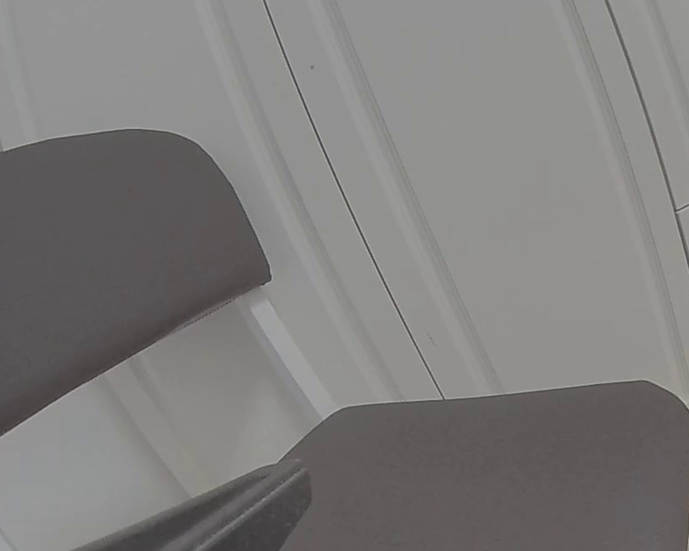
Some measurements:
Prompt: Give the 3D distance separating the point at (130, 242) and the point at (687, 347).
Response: Close to 71.9 centimeters.

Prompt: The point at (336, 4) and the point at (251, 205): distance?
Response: roughly 24.8 centimeters

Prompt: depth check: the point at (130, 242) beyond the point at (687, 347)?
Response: no

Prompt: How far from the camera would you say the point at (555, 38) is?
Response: I'd say 44.7 centimeters.

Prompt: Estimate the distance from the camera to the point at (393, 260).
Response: About 52.7 centimeters.

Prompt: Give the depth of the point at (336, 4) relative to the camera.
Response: Approximately 46.7 centimeters.

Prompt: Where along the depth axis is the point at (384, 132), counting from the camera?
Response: Roughly 49.5 centimeters.

